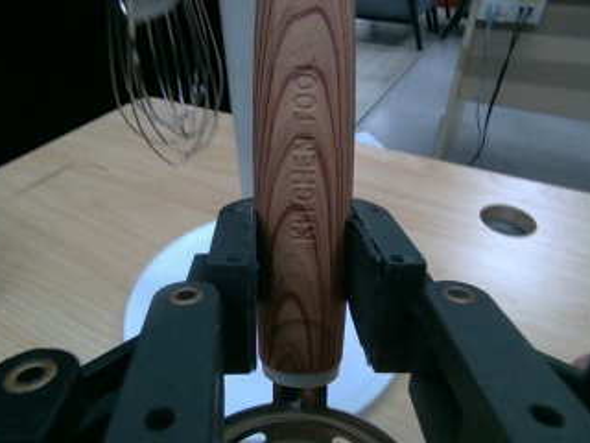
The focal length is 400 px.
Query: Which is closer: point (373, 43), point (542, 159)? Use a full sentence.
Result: For point (373, 43) versus point (542, 159), closer to the camera is point (542, 159).
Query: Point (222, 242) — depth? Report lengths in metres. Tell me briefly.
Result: Point (222, 242) has a depth from the camera of 0.080m.
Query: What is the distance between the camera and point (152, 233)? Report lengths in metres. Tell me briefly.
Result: Measured from the camera, point (152, 233) is 0.376m away.
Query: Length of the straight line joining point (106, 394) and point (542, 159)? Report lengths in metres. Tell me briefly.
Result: Between point (106, 394) and point (542, 159), the distance is 2.079m.
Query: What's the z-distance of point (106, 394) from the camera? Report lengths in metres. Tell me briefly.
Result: The photo places point (106, 394) at a depth of 0.064m.
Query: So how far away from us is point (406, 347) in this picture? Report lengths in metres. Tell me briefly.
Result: The range from the camera to point (406, 347) is 0.079m.
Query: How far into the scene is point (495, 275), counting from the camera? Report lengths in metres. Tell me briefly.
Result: The z-distance from the camera to point (495, 275) is 0.335m.
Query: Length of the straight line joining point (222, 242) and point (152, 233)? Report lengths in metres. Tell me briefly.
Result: Taking depth into account, point (222, 242) and point (152, 233) are 0.320m apart.
